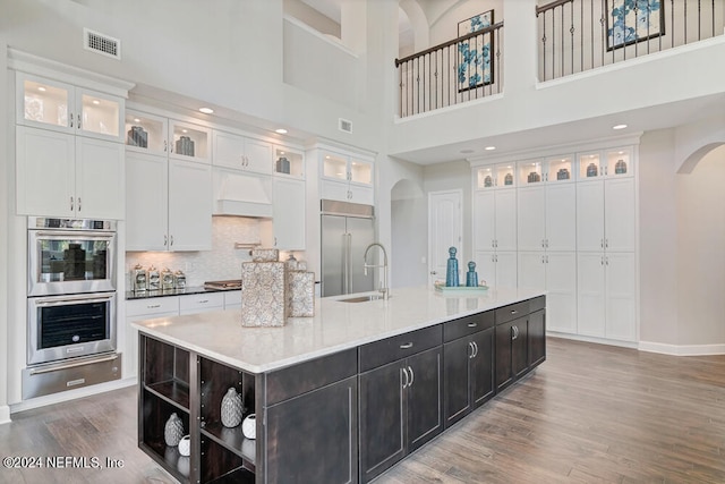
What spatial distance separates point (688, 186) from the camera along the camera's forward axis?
525cm

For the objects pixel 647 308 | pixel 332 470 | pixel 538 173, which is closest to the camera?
pixel 332 470

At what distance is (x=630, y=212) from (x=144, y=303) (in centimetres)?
617

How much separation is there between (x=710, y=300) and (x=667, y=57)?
3.22m

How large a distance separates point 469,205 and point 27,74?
6.11 metres

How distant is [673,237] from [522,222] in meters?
1.95

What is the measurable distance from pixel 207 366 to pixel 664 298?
19.0ft

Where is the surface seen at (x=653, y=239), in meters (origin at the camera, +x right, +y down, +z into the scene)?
(3.90, -0.03, 5.39)

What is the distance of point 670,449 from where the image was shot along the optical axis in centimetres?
273

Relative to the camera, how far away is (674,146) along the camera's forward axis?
5.20 meters

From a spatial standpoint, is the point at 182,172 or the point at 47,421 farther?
the point at 182,172

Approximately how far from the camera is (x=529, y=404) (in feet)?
11.5

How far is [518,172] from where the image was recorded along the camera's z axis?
6539 millimetres

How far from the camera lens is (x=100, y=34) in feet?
11.6

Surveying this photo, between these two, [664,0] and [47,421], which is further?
[664,0]

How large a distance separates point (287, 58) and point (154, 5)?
198cm

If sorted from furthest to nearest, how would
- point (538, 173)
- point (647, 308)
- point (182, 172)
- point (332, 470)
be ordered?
point (538, 173) > point (647, 308) > point (182, 172) > point (332, 470)

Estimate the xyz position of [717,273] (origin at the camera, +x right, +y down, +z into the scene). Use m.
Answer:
(4.71, 0.42, 5.32)

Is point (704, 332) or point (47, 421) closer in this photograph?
point (47, 421)

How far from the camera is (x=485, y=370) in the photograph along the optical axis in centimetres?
327

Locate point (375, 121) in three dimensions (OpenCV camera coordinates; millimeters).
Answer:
(212, -1959, 6543)

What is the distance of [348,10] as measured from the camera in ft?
21.9

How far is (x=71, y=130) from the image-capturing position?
3.56 metres
